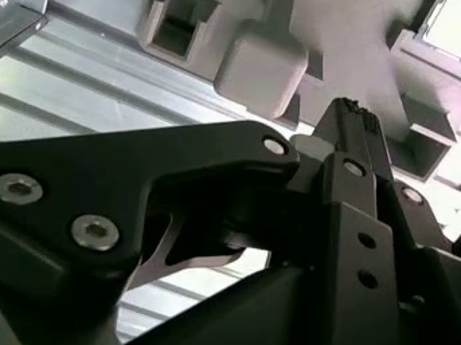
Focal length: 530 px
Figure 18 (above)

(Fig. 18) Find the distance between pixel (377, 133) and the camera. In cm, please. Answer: 15.5
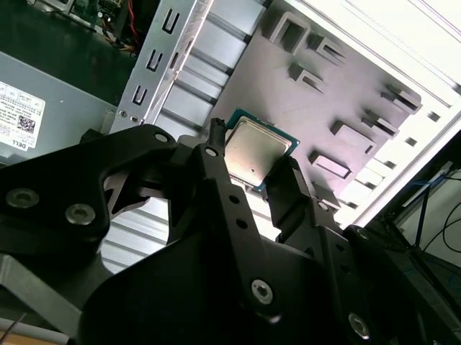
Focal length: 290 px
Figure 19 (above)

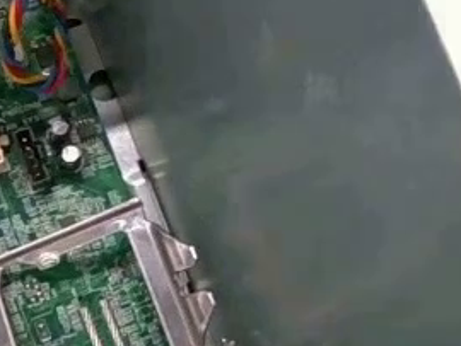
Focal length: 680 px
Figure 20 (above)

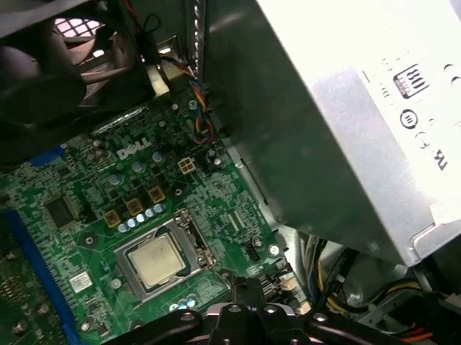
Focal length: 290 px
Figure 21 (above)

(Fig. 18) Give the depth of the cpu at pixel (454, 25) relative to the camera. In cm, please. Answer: 29.7
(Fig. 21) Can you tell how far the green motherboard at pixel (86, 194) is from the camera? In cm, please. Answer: 21.5
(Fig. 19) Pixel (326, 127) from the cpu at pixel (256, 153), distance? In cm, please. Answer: 23.9
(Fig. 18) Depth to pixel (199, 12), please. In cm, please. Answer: 31.4
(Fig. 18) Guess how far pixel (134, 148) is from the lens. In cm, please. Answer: 9.8
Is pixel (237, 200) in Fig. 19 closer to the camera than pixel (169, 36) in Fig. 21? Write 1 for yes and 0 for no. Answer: 1
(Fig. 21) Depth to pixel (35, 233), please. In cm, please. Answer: 20.9
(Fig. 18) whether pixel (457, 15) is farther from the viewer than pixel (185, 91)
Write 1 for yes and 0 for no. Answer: 0
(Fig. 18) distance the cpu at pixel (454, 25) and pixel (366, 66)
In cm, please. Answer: 6.0
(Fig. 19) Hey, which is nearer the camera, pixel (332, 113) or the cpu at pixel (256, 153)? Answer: cpu at pixel (256, 153)
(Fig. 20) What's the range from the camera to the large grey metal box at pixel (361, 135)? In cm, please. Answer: 7.9
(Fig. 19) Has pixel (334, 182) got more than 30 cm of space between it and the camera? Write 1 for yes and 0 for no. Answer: 1
